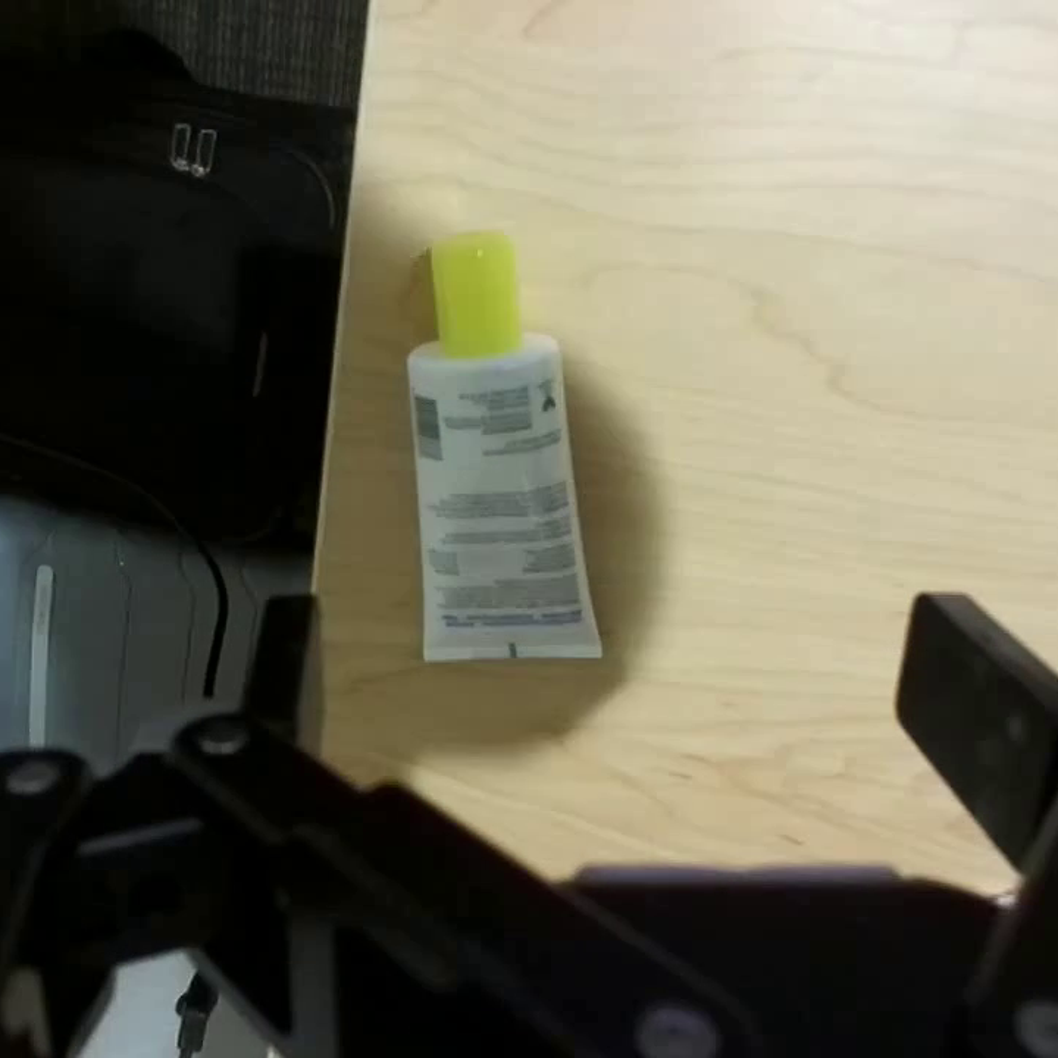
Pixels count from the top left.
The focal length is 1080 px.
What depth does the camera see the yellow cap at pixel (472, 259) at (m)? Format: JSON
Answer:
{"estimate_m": 0.269}
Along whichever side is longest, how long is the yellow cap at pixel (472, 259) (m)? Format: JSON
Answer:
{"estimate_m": 0.031}
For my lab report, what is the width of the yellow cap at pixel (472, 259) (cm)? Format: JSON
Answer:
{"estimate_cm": 2.1}
